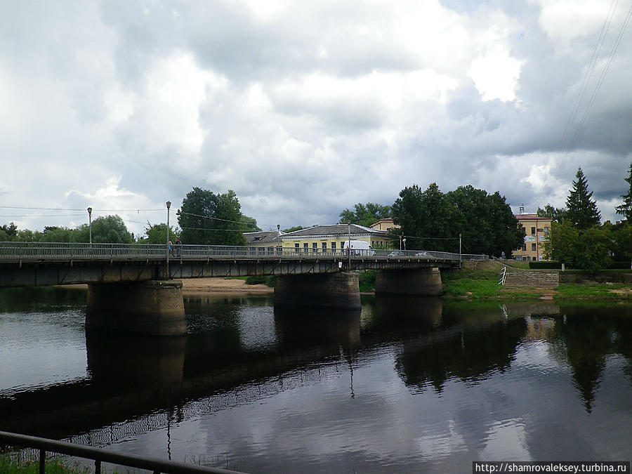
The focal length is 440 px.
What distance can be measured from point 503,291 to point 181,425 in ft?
201

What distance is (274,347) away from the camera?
35969 mm

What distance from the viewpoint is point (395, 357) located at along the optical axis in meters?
31.8

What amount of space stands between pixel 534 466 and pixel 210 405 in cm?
1438

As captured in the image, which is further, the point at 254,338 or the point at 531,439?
the point at 254,338

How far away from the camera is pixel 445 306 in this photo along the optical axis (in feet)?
202

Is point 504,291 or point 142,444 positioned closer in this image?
point 142,444

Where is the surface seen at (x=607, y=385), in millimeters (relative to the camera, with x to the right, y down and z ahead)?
(15697, 8028, 23516)

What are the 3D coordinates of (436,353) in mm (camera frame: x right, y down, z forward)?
(9071, 8780, 32844)

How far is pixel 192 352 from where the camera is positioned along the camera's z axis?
3331cm

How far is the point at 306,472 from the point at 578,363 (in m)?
22.2

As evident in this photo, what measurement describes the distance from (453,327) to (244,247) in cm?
2312

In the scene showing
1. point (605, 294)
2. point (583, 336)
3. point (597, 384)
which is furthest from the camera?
point (605, 294)

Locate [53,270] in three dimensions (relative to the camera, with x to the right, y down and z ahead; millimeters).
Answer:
(-18815, 2368, 31281)

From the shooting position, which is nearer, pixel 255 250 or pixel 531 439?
pixel 531 439

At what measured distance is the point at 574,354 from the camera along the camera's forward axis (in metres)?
31.0

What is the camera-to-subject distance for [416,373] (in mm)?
27281

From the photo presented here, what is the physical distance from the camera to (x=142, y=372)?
27766 mm

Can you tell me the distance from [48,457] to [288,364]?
58.5 ft

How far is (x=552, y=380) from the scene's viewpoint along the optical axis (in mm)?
24891

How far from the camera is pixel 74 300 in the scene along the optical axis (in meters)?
68.7

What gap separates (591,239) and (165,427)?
7090 cm

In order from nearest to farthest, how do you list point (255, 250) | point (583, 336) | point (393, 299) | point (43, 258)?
point (43, 258), point (583, 336), point (255, 250), point (393, 299)
